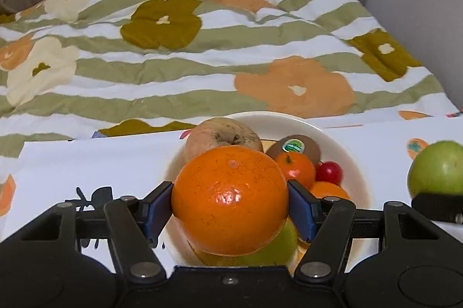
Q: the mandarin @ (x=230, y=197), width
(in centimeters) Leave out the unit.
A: 5.3
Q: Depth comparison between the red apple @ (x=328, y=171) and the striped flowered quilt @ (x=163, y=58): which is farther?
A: striped flowered quilt
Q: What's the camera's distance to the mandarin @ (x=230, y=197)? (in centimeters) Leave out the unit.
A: 12.0
